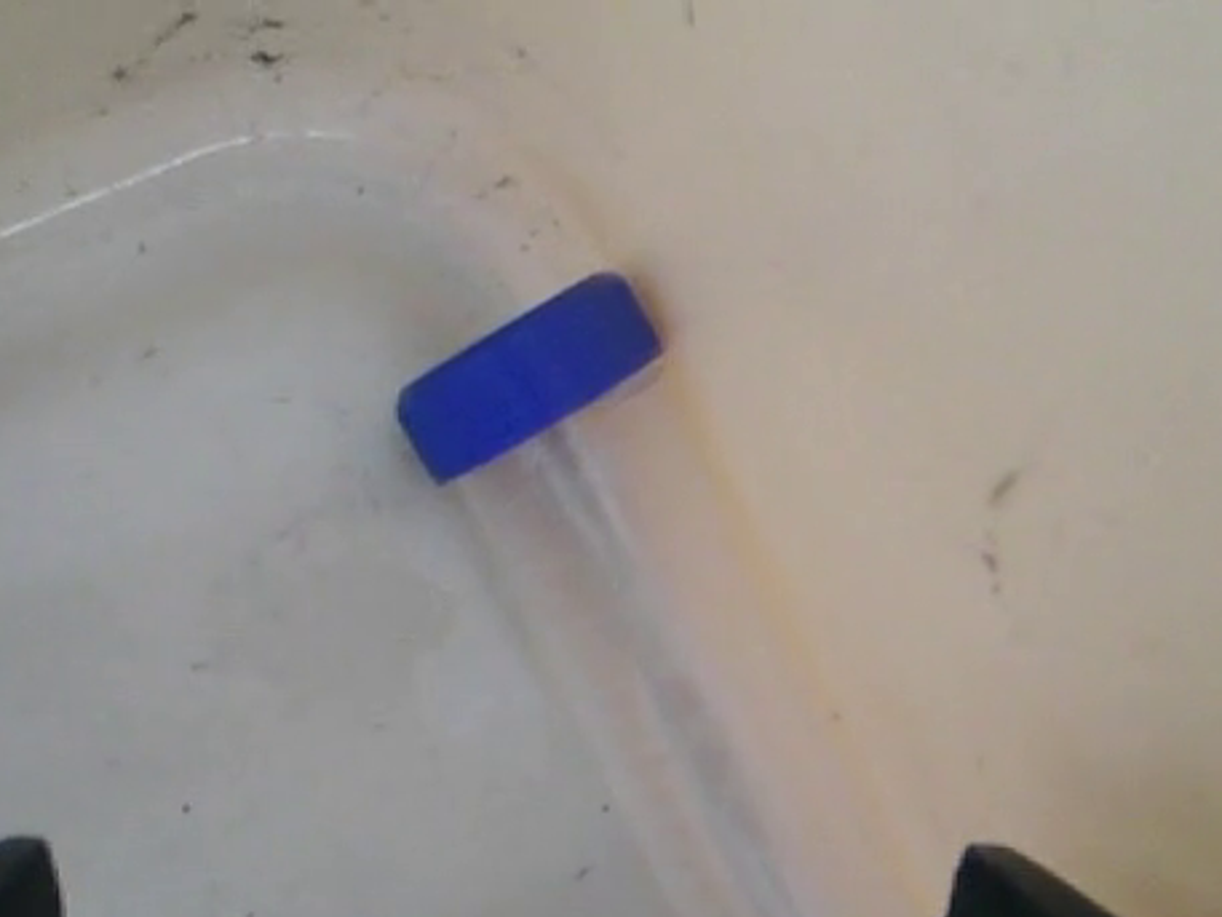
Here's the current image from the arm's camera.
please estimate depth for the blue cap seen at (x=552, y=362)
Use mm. 154 millimeters
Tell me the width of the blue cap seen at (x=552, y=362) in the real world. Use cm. 1.3 centimeters
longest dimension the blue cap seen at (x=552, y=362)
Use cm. 3.3 centimeters
